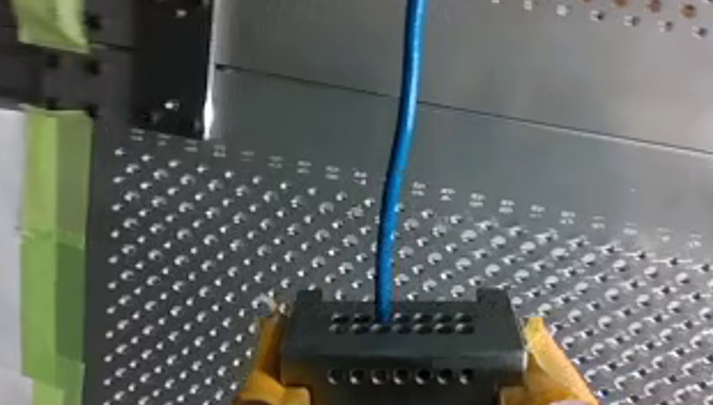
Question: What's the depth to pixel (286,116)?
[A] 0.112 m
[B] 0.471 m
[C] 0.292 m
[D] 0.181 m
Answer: B

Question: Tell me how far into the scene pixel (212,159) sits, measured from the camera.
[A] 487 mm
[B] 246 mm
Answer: A

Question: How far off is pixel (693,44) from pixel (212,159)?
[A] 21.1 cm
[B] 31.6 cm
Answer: B

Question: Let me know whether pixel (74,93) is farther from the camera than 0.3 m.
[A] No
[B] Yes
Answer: B

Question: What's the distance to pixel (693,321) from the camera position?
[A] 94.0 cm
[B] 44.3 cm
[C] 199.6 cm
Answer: B

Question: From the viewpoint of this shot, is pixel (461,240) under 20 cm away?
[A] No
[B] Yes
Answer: A

